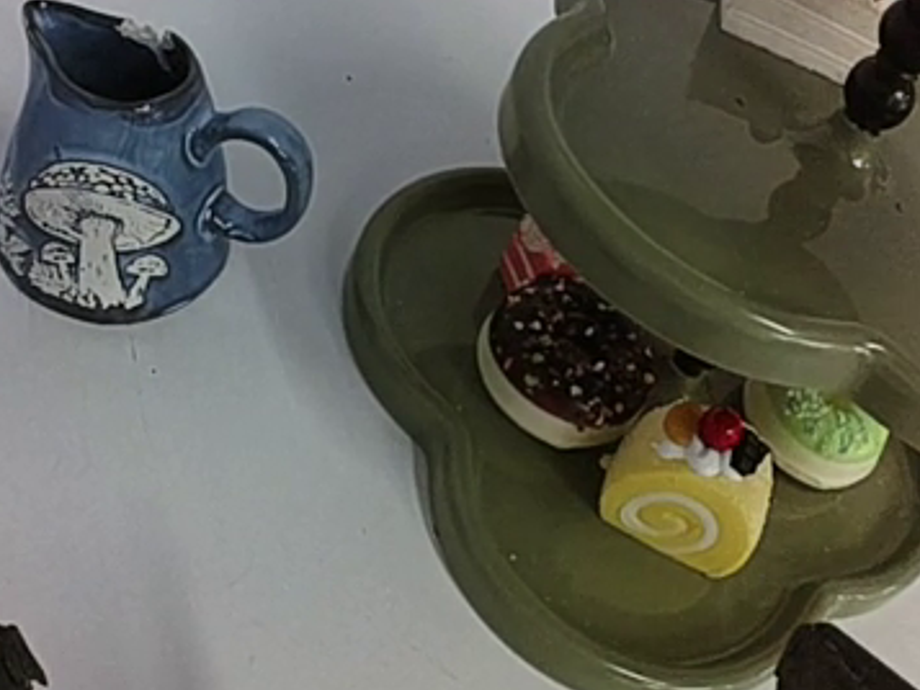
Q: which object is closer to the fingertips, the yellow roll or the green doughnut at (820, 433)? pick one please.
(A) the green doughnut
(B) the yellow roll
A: B
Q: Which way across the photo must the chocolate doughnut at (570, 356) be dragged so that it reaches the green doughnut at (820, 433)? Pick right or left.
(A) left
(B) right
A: B
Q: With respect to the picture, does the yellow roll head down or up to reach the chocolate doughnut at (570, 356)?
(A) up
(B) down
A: A
